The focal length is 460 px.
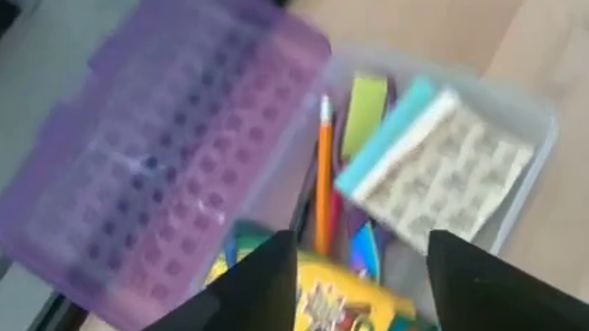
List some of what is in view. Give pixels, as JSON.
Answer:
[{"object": "clear box", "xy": [510, 127]}]

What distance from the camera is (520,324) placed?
6.4cm

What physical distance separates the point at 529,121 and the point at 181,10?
24.1cm

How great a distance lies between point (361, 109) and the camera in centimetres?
25.5

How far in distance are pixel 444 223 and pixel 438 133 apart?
0.047 meters

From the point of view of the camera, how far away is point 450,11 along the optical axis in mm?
289

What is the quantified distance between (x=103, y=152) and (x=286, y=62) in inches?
5.36

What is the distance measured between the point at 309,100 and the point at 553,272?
15.8cm

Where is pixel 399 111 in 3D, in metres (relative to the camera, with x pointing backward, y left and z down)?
(-0.238, -0.056, -0.028)

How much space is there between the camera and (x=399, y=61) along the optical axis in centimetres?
24.9

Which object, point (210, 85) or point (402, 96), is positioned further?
point (210, 85)

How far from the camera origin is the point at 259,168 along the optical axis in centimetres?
26.4

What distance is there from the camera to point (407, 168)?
0.769 feet

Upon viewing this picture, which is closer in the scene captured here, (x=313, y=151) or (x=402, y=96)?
(x=402, y=96)

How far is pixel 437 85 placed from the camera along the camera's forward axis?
0.768ft

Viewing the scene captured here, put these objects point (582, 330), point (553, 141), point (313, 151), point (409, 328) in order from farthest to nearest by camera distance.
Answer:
point (313, 151), point (553, 141), point (409, 328), point (582, 330)

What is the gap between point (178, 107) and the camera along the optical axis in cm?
31.3

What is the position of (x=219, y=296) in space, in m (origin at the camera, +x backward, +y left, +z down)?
(-0.073, 0.012, 0.021)
